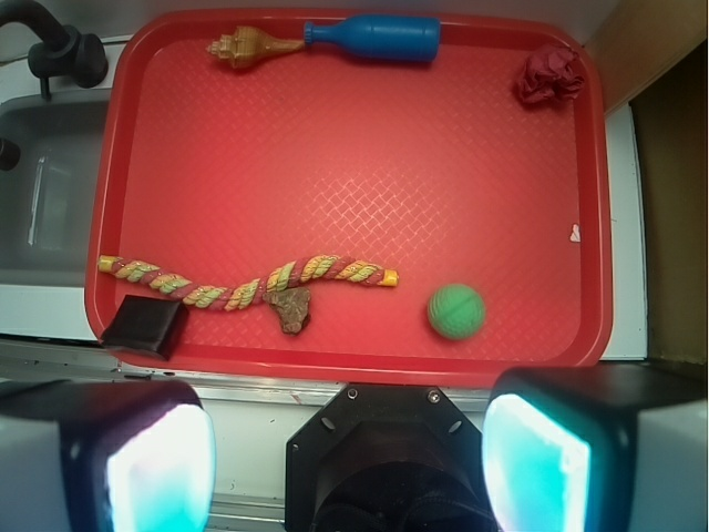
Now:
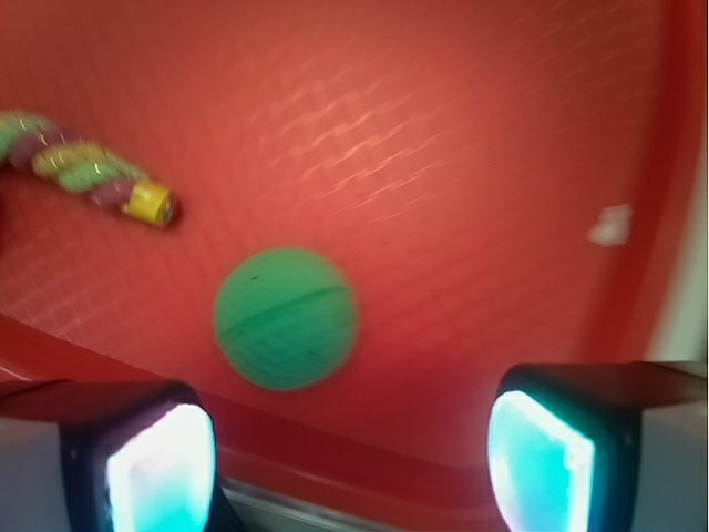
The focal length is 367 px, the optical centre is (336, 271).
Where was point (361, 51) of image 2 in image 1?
[449, 196]
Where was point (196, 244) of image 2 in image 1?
[405, 291]
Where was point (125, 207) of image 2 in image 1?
[381, 282]
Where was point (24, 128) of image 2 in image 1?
[333, 259]
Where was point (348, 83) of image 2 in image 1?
[448, 210]
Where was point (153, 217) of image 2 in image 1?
[394, 282]
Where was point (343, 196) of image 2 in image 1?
[460, 255]
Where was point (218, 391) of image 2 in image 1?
[431, 353]
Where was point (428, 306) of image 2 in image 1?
[509, 290]
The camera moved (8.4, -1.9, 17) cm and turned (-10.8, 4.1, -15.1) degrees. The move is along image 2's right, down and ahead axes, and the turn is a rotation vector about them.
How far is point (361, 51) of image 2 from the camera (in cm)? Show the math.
Match in image 1: (449, 196)
Lens distortion: small
With the camera's turn undone = (449, 196) rotated by (10.8, -4.1, 15.1) degrees = (451, 154)
Shift in y = 154 - 51 = 103 px
Pixels from centre = 154 - 271 = -117 px
Depth = (focal length · move down - pixels from centre · move ahead) / shift = (367 · (-1.9) - (-117) · 17) / 103 = (-697.3 - (-1989)) / 103 = 1291.7 / 103 = 12.5 cm
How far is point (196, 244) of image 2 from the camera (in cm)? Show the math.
Match in image 1: (405, 291)
Lens distortion: small
With the camera's turn undone = (405, 291) rotated by (10.8, -4.1, 15.1) degrees = (380, 236)
Shift in x = 380 - 196 = 184 px
Pixels from centre = 380 - 336 = 44 px
Depth = (focal length · move right - pixels from centre · move ahead) / shift = (367 · 8.4 - 44 · 17) / 184 = (3082.8 - 748) / 184 = 2334.8 / 184 = 12.7 cm
